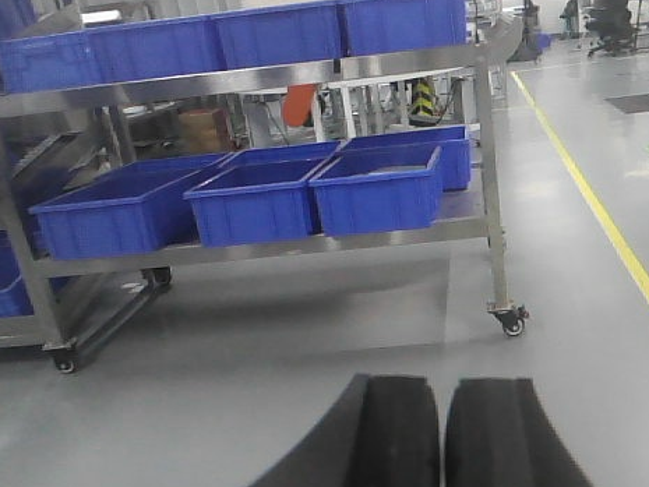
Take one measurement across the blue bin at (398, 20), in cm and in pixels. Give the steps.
Physical size ~ 33.1 cm
Opposite edges: (344, 26), (465, 13)
Apparent size = sqrt((465 - 344)**2 + (26 - 13)**2) = 122 px
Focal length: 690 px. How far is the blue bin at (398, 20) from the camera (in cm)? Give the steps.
Distance = focal length * physical size / apparent size = 690 * 33.1 / 122 = 187.2 cm
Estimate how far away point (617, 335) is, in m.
2.03
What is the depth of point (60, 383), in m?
2.19
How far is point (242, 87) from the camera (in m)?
1.86
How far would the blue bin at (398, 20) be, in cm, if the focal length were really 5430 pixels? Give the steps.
Distance = focal length * physical size / apparent size = 5430 * 33.1 / 122 = 1473.2 cm
